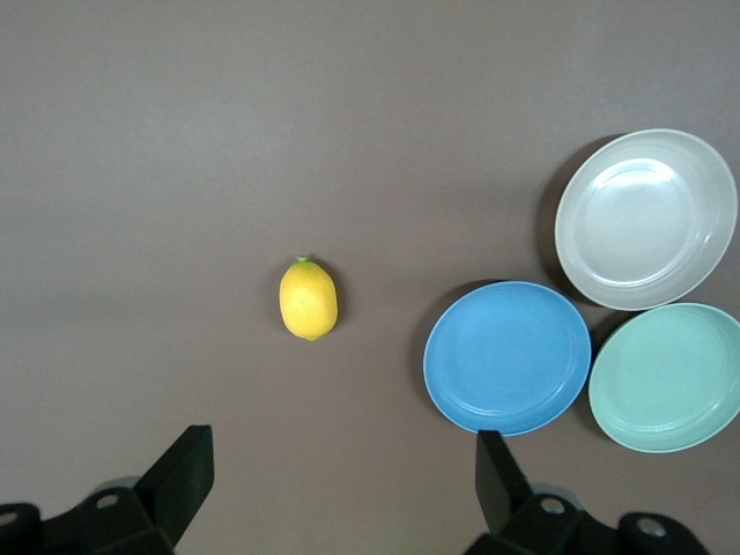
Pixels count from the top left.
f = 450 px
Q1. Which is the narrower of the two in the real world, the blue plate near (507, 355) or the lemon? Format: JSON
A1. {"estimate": "lemon"}

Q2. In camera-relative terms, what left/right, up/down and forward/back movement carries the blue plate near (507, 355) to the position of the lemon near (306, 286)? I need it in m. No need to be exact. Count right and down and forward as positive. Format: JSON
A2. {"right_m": -0.23, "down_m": -0.09, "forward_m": -0.08}

